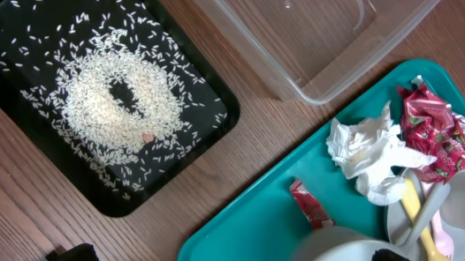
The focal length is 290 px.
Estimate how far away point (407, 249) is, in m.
0.361
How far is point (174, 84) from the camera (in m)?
0.327
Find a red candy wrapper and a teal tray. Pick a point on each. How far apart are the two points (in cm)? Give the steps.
Red candy wrapper: pixel (309, 205), depth ≈ 34.5 cm
Teal tray: pixel (235, 254), depth ≈ 35.7 cm
Difference across the image ≈ 10.9 cm
Depth difference = 35.7 - 34.5 = 1.2 cm
Total distance = sqrt(difference across the image^2 + depth difference^2) = sqrt(10.9^2 + 1.2^2) = 11.0 cm
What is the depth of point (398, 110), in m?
0.357
